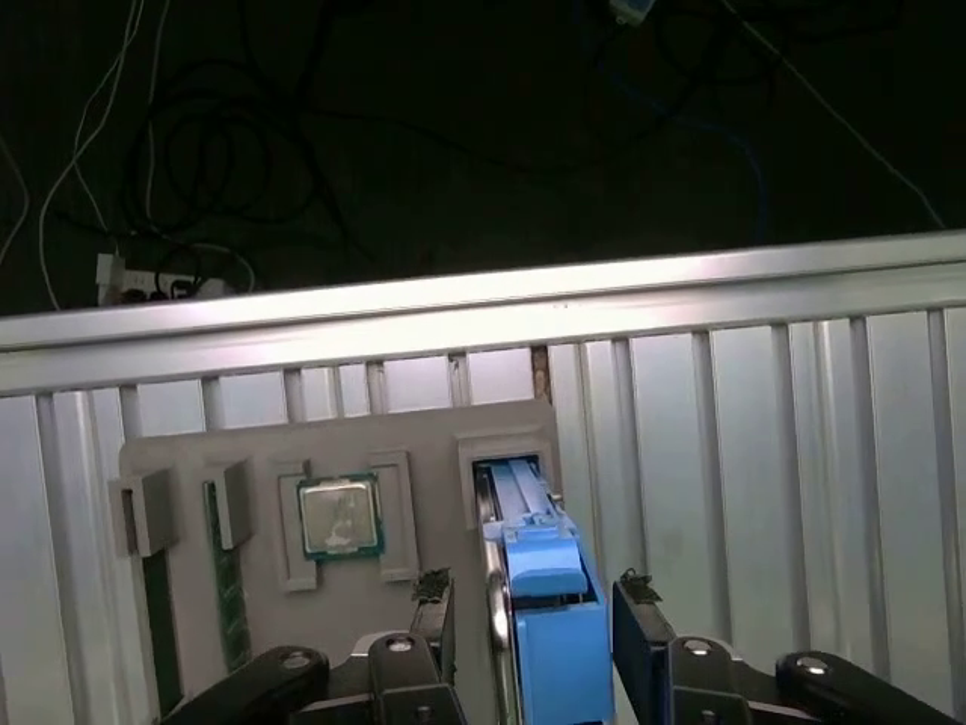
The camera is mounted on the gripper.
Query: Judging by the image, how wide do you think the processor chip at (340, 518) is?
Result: Roughly 3.6 cm.
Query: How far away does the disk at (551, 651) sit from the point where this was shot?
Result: Roughly 13.2 cm.
